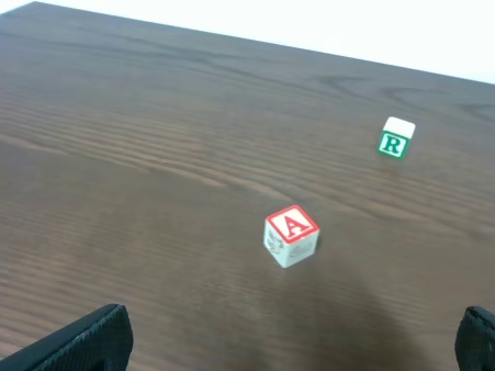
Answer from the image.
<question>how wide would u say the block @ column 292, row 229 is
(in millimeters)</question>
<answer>Maybe 43 millimeters.</answer>
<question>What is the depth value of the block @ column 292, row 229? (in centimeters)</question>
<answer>About 26.2 centimeters from the camera.</answer>
